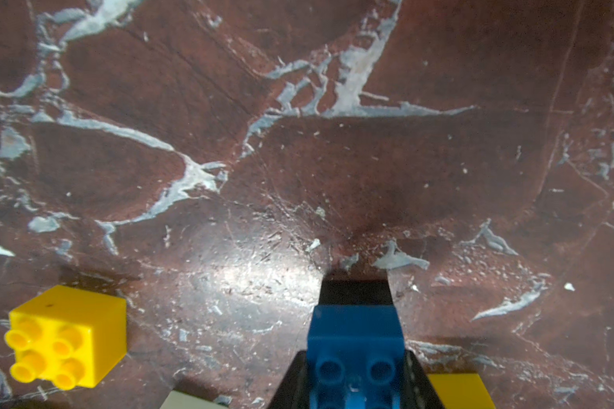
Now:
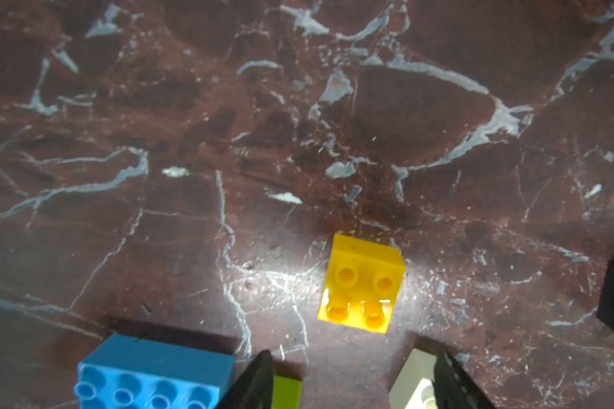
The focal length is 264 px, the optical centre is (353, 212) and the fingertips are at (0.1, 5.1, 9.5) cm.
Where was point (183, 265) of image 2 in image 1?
out of view
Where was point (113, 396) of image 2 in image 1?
out of view
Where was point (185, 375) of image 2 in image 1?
out of view
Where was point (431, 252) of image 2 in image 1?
[162, 303]
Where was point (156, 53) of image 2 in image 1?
out of view
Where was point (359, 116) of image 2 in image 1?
[46, 173]
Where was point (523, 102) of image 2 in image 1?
[213, 159]
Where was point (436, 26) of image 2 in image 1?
[98, 82]
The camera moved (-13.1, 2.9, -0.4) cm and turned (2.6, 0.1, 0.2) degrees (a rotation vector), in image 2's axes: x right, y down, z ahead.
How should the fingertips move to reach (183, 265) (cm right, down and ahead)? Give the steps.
Match in image 1: out of view, so can't triangulate
Depth ~ 12.9 cm
Right of the camera ~ -8.3 cm
Down from the camera ~ 2.4 cm
Offset = (right, down, depth) - fingertips = (-8.3, 2.4, 12.9) - (0.1, 5.1, 9.5) = (-8.4, -2.7, 3.4) cm
Between the fingers? no
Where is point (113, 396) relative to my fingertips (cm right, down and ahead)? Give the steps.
Match in image 1: out of view, so can't triangulate
Depth ~ 11.8 cm
Right of the camera ~ -10.8 cm
Down from the camera ~ 7.7 cm
Offset = (right, down, depth) - fingertips = (-10.8, 7.7, 11.8) - (0.1, 5.1, 9.5) = (-10.9, 2.6, 2.3) cm
Between the fingers? no
